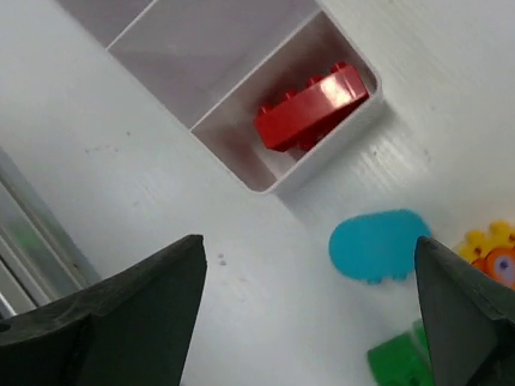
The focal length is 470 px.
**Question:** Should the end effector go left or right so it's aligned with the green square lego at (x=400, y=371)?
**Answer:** Pretty sure it's right.

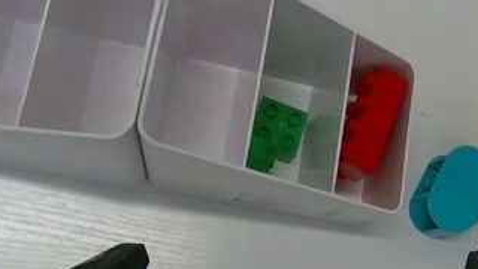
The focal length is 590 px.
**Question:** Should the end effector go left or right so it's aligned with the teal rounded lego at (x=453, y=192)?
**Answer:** Pretty sure it's right.

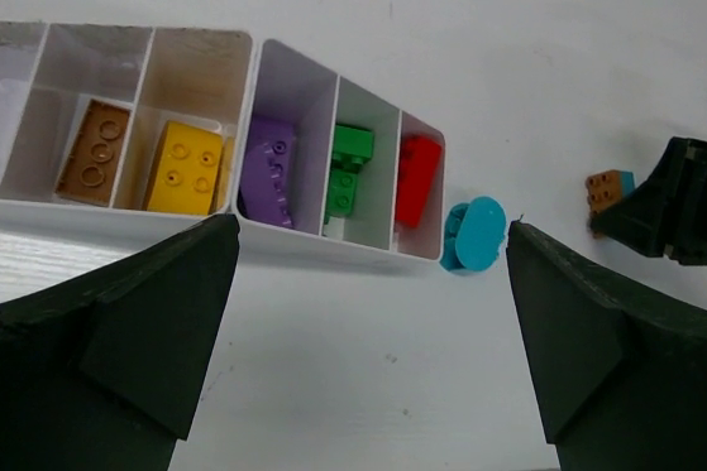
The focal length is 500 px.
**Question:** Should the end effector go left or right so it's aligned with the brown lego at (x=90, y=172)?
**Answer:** Pretty sure it's left.

